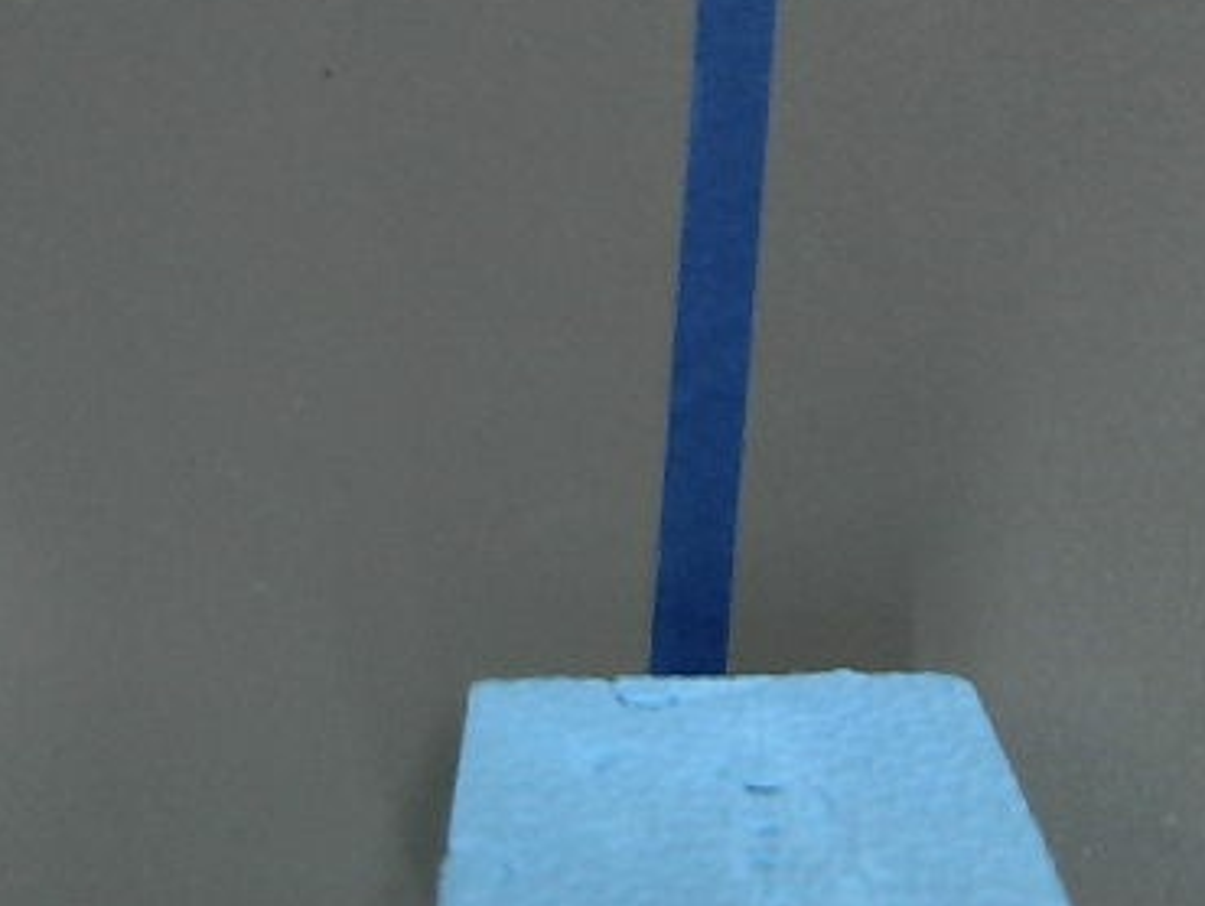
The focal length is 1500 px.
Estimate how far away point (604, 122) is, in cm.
19.1
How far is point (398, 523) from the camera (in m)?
0.20
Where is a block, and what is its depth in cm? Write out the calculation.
Pixel: (672, 848)
Endpoints: (451, 845), (1043, 845)
Apparent span = 1043 - 451 = 592 px
Physical span ~ 5.3 cm
Distance from the camera = focal length * physical span / apparent span = 1500 * 5.3 / 592 = 13.4 cm
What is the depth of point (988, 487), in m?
0.19
